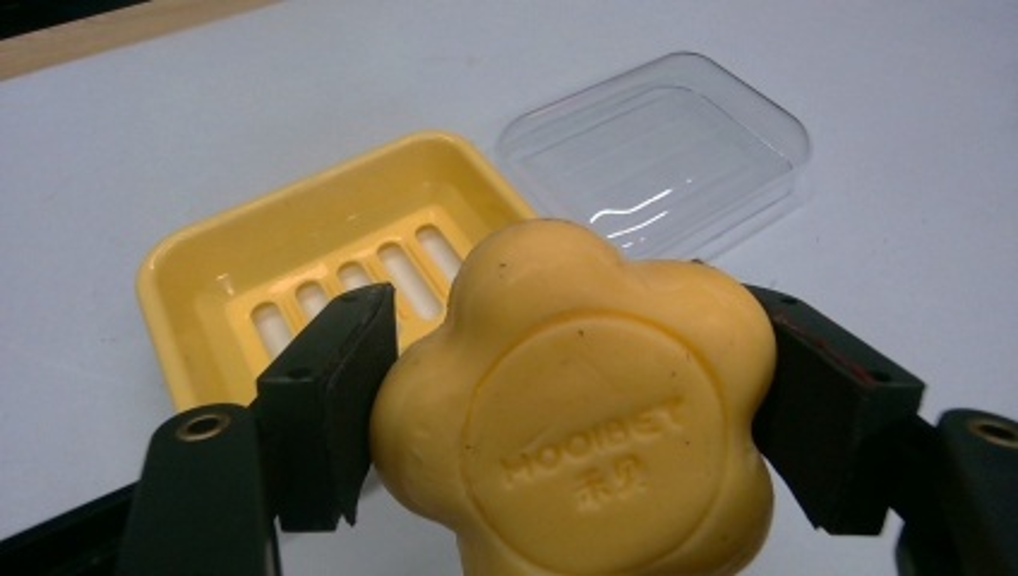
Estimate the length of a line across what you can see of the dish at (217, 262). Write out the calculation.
True size ≈ 12.8 cm
Edges: (153, 345), (518, 195)
Size in the image = √((518 - 153)² + (345 - 195)²) = 395 px
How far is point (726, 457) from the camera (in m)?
0.071
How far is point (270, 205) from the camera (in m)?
0.191
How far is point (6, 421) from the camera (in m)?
0.181
